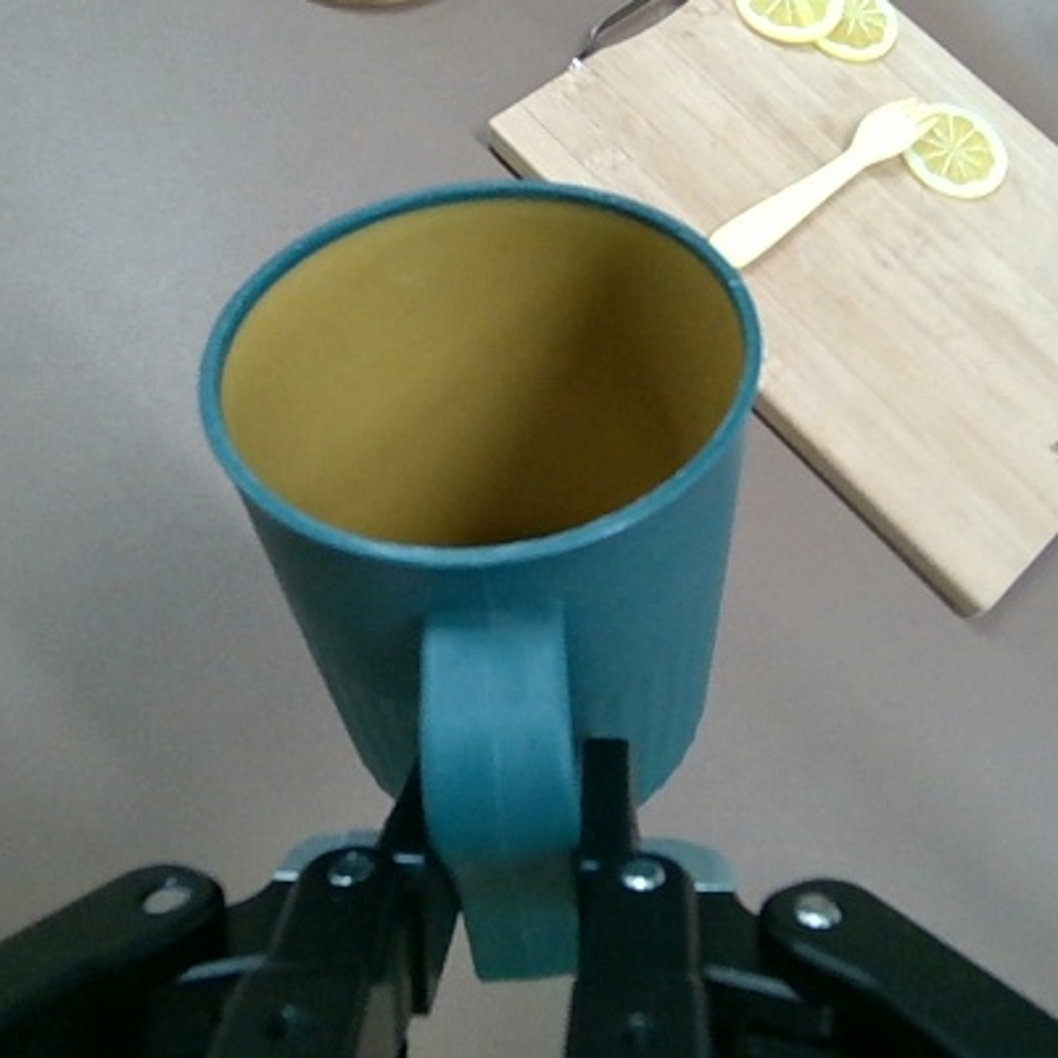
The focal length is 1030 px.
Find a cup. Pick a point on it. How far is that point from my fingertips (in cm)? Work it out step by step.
Where the fingertips would meet: pixel (524, 836), depth ≈ 16.4 cm
Cup: pixel (478, 397), depth ≈ 19.3 cm
Ahead = object depth − fingertip depth = 19.3 − 16.4 = 2.9 cm
Right of the fingertips ≈ -1.0 cm
Down from the fingertips ≈ -7.2 cm
Total distance = √(ahead² + right² + down²) = √(2.9² + (-1.0)² + (-7.2)²) = 7.8 cm
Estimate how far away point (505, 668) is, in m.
0.12
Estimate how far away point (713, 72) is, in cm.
53.6
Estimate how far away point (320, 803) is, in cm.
39.3
